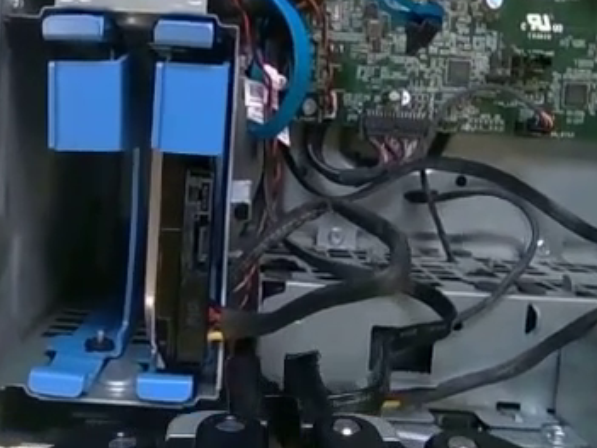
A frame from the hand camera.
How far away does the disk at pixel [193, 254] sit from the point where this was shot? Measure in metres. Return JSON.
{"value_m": 0.203}
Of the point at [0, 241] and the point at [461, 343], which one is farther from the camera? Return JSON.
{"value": "point at [461, 343]"}
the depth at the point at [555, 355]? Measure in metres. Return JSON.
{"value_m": 0.266}
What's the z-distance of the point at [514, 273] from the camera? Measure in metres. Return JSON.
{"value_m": 0.266}
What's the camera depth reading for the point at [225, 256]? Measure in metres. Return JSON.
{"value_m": 0.208}
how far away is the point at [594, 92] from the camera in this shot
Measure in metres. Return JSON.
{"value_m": 0.347}
